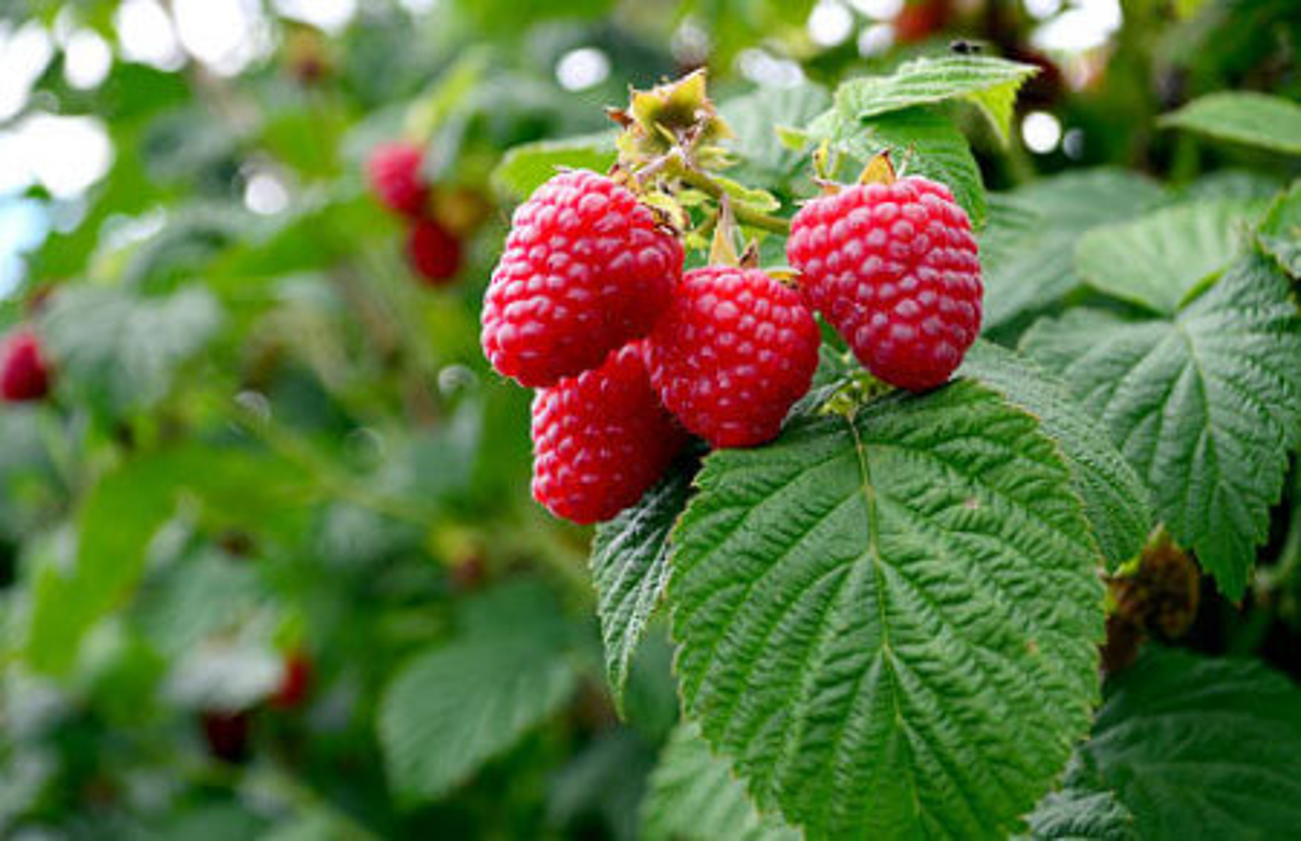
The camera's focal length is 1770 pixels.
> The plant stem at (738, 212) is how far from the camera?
195 mm
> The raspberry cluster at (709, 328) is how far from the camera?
177 mm
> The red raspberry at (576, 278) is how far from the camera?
179 mm
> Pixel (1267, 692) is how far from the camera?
221 mm
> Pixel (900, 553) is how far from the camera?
172 mm
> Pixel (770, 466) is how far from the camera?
179 mm
